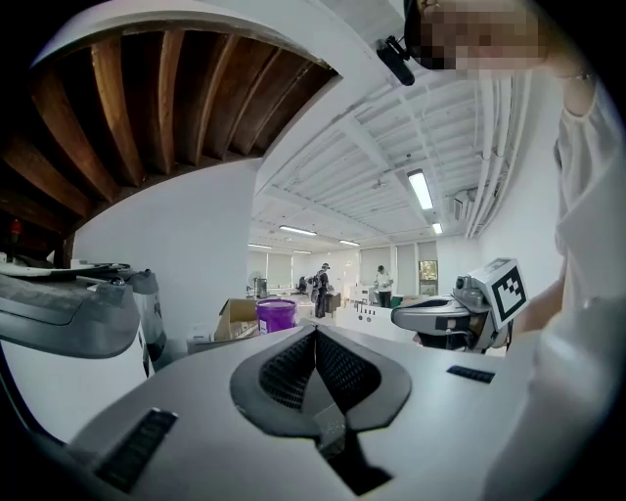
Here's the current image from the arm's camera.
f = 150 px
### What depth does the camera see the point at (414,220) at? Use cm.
357.5 centimetres

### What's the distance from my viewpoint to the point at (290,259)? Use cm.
566.6 centimetres

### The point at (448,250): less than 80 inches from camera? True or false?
False

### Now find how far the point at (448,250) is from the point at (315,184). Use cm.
478.7 centimetres

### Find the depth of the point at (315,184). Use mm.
2411 millimetres

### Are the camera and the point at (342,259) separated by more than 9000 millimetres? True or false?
False

